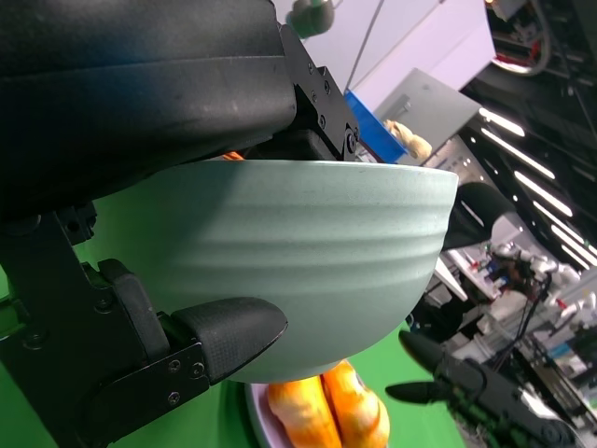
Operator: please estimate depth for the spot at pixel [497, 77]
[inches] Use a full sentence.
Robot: The spot at pixel [497, 77] sits 172.7 inches from the camera.
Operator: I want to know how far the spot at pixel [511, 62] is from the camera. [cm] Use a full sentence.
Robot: The spot at pixel [511, 62] is at a depth of 402.8 centimetres.
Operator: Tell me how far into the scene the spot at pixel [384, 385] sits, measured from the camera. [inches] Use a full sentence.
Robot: The camera sees the spot at pixel [384, 385] at a depth of 21.2 inches.
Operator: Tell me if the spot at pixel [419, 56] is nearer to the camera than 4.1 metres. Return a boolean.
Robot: True
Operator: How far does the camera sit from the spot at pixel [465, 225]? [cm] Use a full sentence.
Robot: The estimated depth of the spot at pixel [465, 225] from the camera is 182.3 centimetres.
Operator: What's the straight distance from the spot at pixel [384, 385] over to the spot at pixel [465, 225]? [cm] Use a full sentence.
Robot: The spot at pixel [384, 385] and the spot at pixel [465, 225] sit about 147.2 centimetres from each other.
